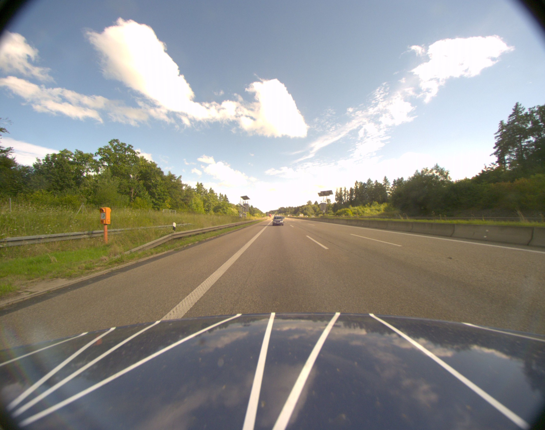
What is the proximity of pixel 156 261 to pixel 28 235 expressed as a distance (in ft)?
23.1

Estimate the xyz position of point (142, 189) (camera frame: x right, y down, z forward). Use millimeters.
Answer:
(-37271, -7754, 54611)

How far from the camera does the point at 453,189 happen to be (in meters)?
37.2

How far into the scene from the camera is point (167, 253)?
29.5 feet

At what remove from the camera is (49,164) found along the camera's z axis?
32.7 metres

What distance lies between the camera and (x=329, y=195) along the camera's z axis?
4782cm

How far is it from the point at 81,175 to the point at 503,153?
5951 inches

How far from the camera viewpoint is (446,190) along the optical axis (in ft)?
127

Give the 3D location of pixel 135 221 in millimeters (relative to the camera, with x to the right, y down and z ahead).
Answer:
(-11268, 366, 15577)

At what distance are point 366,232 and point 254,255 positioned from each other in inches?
469

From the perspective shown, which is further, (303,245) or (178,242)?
(178,242)

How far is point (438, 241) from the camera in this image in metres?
10.5

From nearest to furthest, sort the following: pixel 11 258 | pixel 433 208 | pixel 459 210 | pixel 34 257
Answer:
pixel 11 258
pixel 34 257
pixel 459 210
pixel 433 208

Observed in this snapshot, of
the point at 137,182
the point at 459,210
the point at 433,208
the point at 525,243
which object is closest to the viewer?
the point at 525,243

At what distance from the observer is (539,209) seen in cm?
2527

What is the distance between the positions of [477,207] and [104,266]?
50023mm

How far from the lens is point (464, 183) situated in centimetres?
3715

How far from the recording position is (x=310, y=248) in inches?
376

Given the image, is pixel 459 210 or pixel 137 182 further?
pixel 137 182

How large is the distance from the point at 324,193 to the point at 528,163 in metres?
67.5

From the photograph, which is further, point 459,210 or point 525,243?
point 459,210

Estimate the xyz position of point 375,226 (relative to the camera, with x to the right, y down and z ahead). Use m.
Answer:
(11.08, 1.00, 20.78)

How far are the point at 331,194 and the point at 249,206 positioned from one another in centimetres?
2032
